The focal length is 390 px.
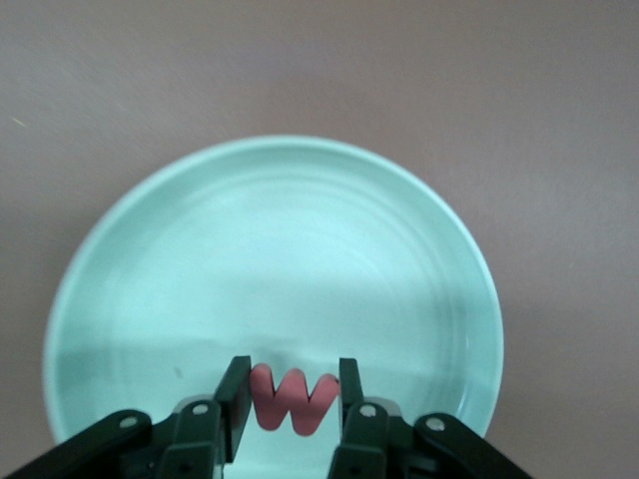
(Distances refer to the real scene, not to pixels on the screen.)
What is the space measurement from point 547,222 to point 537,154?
0.037 metres

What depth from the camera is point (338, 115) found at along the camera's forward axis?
189 mm

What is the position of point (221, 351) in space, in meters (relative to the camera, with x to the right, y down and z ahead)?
(-0.048, 0.053, 0.184)

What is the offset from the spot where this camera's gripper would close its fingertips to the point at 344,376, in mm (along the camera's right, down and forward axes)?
(19, -11, -24)

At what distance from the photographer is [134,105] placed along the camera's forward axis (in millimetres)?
176

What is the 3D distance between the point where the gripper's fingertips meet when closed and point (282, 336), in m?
0.029

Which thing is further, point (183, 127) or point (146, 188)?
point (183, 127)

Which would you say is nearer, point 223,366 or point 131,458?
point 131,458

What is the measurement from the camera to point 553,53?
0.662 ft

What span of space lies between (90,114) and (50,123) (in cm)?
1.8

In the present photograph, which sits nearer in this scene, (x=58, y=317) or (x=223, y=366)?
(x=58, y=317)

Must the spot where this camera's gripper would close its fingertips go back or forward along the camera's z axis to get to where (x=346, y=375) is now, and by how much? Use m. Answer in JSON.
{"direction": "back", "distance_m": 0.024}

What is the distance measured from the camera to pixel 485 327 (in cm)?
18.4

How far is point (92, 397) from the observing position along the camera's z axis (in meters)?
0.166

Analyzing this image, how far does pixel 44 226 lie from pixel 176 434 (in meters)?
0.125

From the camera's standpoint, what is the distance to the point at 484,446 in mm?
100

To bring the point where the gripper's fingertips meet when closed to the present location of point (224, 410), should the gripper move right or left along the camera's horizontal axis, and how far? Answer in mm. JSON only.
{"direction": "left", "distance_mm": 20}

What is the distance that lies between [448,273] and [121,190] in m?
0.159

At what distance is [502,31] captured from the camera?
0.647 feet

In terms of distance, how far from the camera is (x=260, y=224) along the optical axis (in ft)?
0.597

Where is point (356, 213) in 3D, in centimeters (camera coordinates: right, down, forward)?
(1.7, -1.3, 18.4)

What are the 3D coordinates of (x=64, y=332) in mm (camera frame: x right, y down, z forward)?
(-104, 37, 155)

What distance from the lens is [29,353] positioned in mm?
177

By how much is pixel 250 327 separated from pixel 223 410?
6.5cm

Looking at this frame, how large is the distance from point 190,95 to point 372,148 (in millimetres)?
90

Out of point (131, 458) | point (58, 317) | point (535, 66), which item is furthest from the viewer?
point (535, 66)

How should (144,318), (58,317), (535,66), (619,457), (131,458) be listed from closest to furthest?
(131,458) < (58,317) < (144,318) < (535,66) < (619,457)
